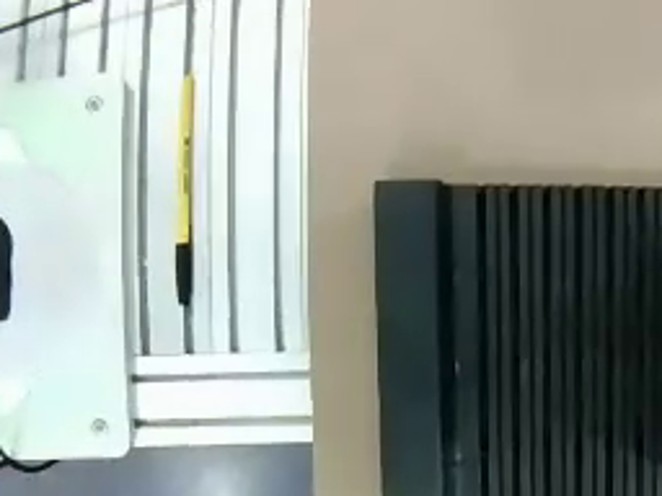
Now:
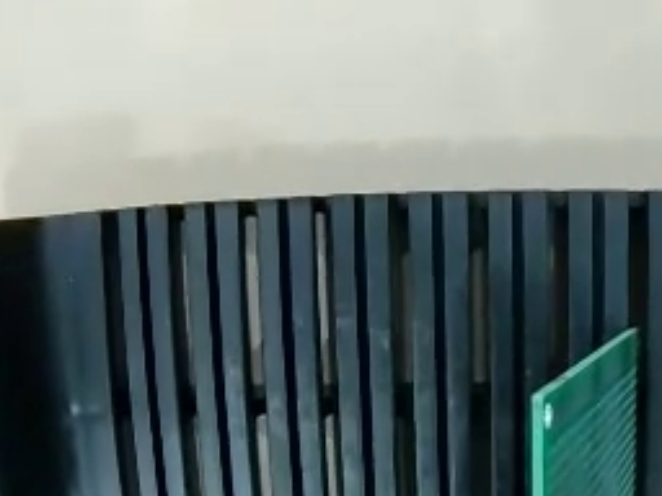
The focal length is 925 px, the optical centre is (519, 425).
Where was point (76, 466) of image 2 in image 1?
[456, 300]
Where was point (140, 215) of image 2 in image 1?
[496, 190]
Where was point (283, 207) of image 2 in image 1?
[562, 191]
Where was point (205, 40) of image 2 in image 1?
[504, 111]
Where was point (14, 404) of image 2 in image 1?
[442, 265]
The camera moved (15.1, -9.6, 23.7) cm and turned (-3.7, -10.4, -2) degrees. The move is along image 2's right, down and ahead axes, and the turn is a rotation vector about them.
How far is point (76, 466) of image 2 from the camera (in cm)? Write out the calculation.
Same point in image 1: (456, 300)
Lens distortion: too large to triangulate
Depth ≈ 19.1 cm
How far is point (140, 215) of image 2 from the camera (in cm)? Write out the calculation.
Same point in image 1: (496, 190)
Lens distortion: too large to triangulate
Depth ≈ 18.1 cm
